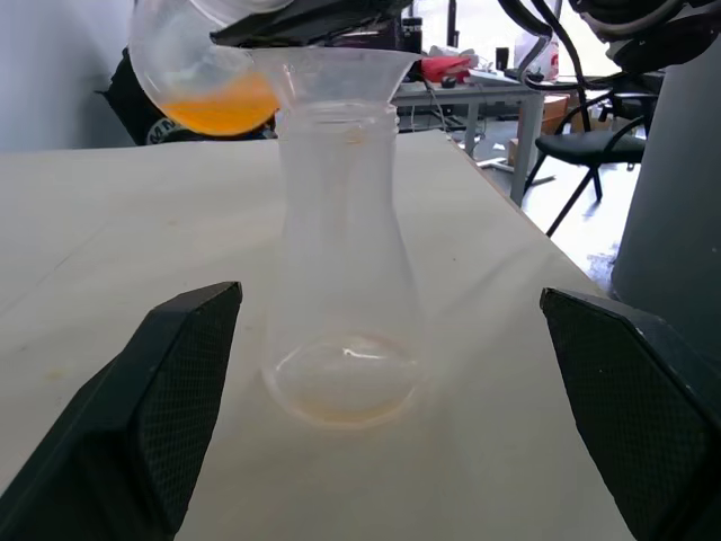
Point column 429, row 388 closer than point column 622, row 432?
no

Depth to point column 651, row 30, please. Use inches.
10.8 inches

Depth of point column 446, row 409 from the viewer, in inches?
8.0 inches

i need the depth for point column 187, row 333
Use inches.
2.8 inches

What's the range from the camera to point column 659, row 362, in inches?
2.5 inches

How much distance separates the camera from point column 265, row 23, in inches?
5.3 inches

